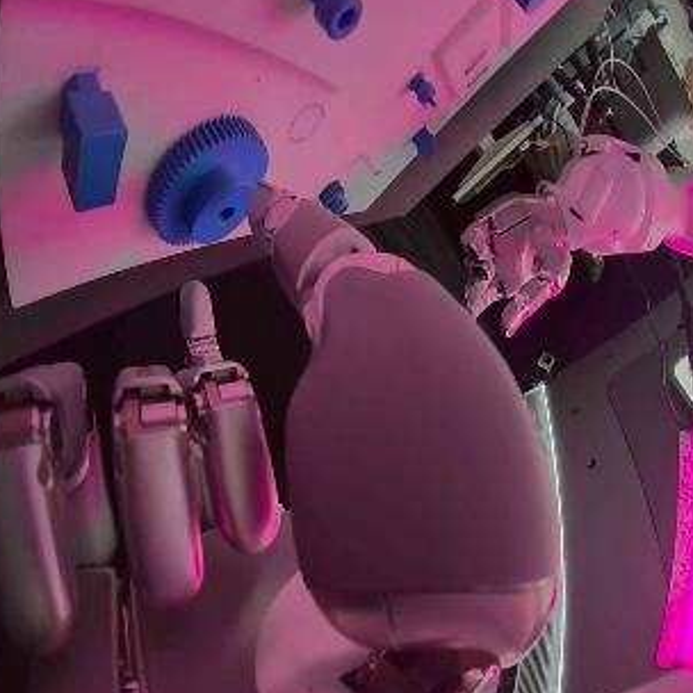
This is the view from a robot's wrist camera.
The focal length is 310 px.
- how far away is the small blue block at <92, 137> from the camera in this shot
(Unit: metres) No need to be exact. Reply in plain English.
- That's 0.05 meters.
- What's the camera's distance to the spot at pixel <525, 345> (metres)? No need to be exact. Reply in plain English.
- Its depth is about 2.57 meters.
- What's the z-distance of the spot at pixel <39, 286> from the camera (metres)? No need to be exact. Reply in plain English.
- I'd estimate 0.09 meters.
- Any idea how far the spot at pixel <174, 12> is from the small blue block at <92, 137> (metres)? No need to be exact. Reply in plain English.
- approx 0.04 meters
